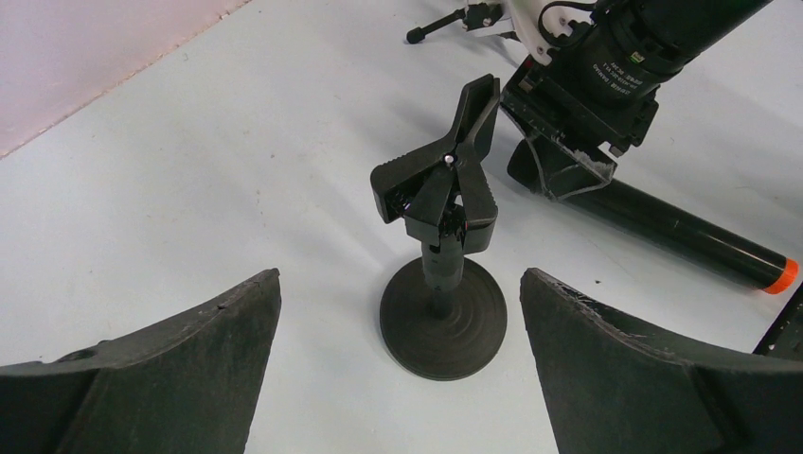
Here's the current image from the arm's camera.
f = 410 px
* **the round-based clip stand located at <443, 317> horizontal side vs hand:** right
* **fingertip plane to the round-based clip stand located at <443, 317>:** 80 mm
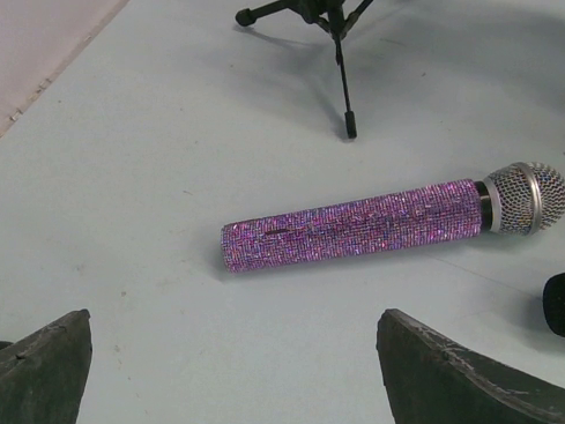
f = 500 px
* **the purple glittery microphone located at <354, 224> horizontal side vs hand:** right
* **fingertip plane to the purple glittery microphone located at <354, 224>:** 162 mm
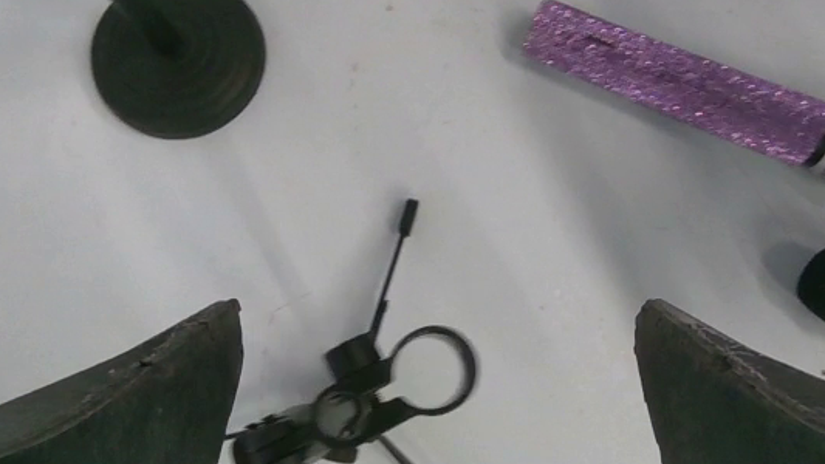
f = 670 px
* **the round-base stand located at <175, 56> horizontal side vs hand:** left
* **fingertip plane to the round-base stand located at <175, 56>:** 267 mm
